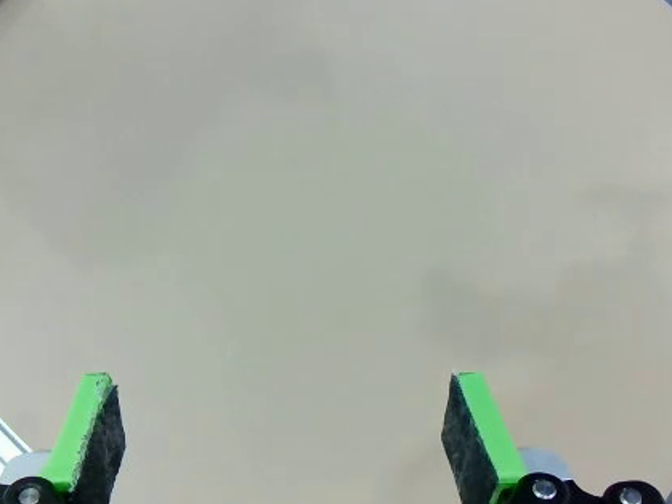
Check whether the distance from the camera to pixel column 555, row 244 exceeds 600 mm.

no

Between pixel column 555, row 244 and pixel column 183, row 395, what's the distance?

279 mm

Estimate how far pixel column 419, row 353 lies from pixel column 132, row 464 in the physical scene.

216 mm

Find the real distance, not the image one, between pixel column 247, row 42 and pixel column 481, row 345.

271 mm

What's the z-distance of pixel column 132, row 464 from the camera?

374 mm

